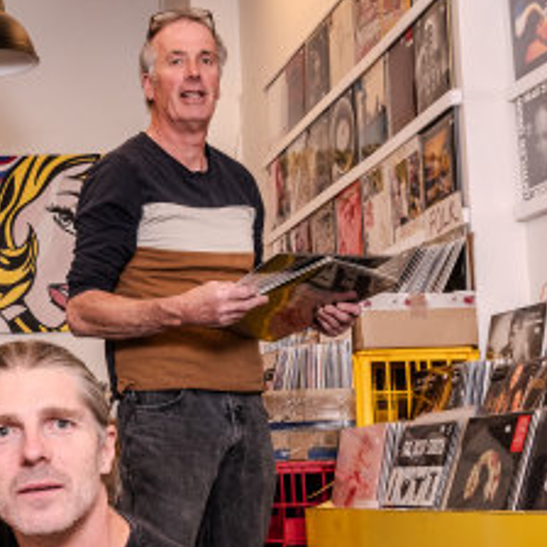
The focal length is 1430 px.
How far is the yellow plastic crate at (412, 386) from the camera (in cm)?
412.5
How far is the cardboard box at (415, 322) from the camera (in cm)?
404.7
